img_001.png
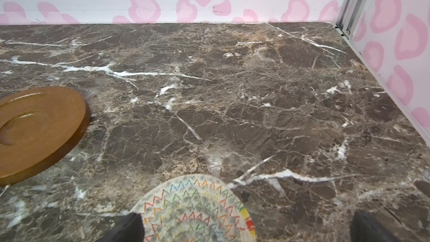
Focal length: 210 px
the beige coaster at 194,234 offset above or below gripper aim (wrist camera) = Down 6.8 centimetres.
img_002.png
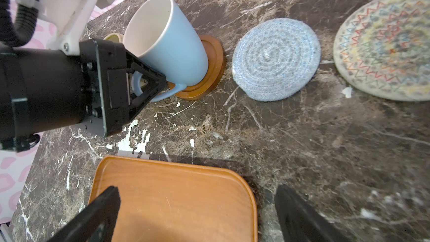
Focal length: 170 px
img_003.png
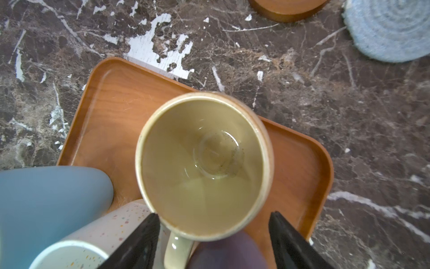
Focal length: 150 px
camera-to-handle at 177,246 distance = 10.5 centimetres.
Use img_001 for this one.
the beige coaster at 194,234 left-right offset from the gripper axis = Left 3.7 centimetres.
